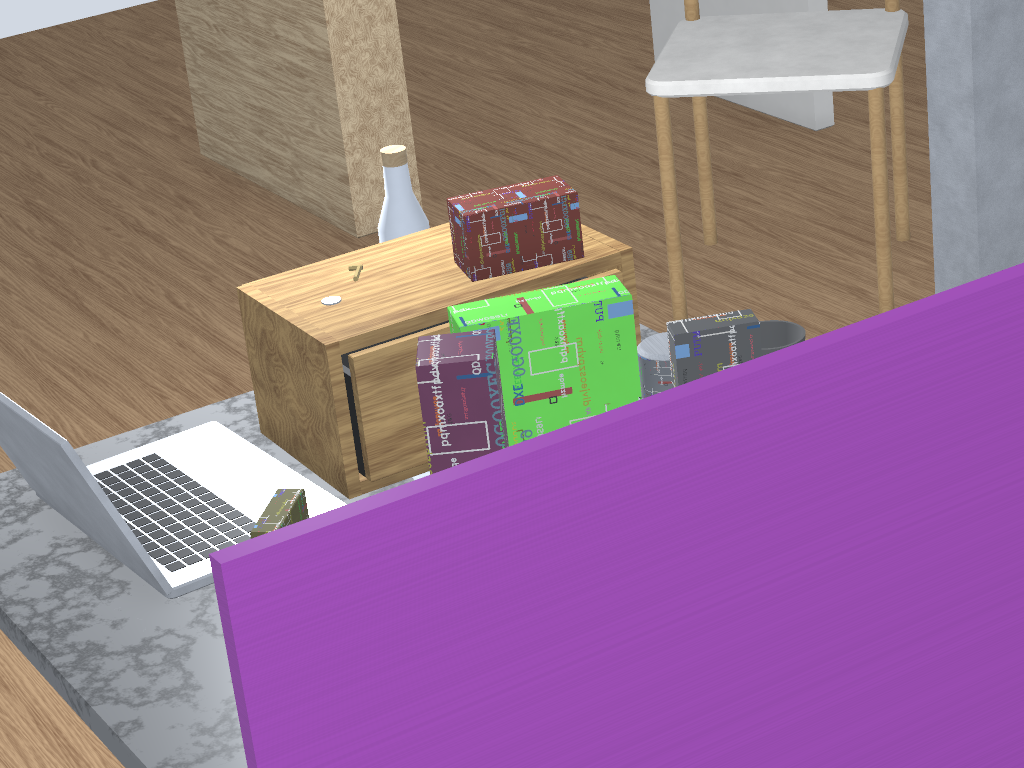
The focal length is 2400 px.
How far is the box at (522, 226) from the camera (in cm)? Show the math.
Real size: about 13.7 cm
Edges: (452, 241), (579, 214)
Size in pixels = sqrt((579 - 452)^2 + (241 - 214)^2) = 130 px
Depth = focal length * real size / size in pixels = 2400 * 13.7 / 130 = 252.9 cm
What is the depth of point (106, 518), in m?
2.278
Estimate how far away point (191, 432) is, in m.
2.637
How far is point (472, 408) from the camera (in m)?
2.124
